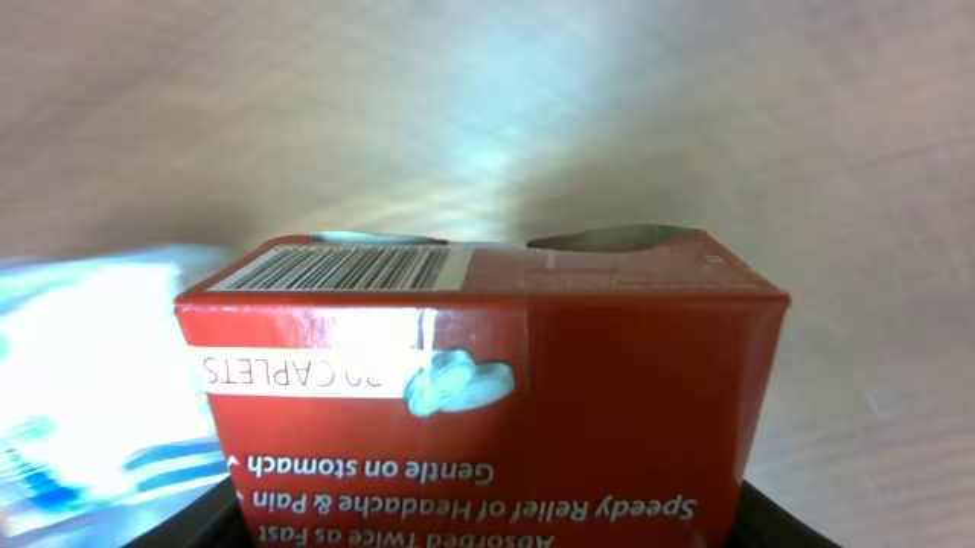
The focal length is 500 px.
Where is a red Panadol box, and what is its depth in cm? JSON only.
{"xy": [482, 395], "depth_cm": 5.6}
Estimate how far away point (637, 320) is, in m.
0.053
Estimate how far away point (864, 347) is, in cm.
20.9
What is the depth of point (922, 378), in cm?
20.8
